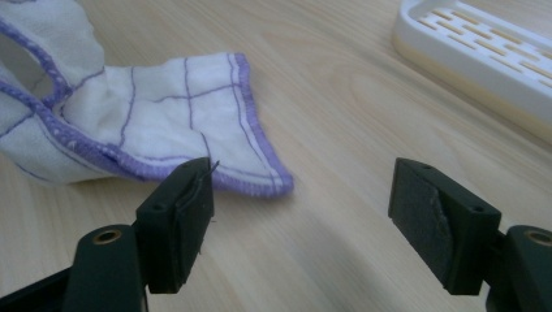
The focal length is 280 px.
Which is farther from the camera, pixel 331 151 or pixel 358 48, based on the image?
pixel 358 48

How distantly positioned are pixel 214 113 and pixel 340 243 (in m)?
0.109

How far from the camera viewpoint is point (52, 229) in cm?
15.8

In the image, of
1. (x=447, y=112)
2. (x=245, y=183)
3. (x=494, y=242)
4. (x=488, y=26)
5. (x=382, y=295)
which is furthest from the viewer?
(x=488, y=26)

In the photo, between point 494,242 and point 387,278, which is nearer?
point 494,242

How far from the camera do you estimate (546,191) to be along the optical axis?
147mm

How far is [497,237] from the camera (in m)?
0.068

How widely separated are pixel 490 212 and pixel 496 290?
19 mm

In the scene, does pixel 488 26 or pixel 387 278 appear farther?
pixel 488 26

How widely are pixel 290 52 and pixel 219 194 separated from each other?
130 millimetres

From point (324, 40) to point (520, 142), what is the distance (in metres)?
0.149

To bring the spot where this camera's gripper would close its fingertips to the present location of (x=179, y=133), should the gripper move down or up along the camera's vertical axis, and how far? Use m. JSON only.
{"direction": "up", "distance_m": 0.020}

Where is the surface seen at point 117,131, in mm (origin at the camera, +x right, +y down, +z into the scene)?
(-93, -14, 166)

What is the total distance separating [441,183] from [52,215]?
0.197 m

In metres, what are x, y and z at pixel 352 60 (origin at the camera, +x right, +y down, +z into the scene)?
(0.058, -0.073, 0.215)

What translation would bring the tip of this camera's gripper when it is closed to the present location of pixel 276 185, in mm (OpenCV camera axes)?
(-8, 9, 40)

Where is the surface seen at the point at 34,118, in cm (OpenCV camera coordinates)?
(-11.8, -1.8, 13.8)

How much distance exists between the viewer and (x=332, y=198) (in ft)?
0.509

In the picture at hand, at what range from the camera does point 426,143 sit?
0.555 ft

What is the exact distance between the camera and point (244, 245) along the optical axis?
14.5cm

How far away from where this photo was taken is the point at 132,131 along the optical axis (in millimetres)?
168

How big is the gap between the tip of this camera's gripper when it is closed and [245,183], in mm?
47

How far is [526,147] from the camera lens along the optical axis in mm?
162

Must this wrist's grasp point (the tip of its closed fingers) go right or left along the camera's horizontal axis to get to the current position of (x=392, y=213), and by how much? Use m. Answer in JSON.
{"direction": "right", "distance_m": 0.034}

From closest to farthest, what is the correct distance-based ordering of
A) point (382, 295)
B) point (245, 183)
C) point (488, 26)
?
point (382, 295)
point (245, 183)
point (488, 26)

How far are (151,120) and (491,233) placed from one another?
0.175 m

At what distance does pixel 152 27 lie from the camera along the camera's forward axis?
0.259 meters
